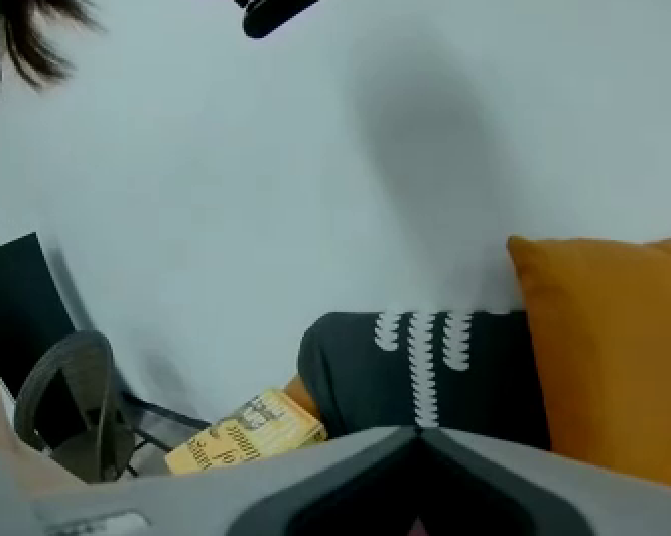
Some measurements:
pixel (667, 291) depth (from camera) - 232 mm
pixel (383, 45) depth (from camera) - 403 mm
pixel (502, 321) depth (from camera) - 454 mm
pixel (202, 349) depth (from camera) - 922 mm
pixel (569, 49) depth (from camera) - 286 mm
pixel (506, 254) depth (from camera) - 439 mm
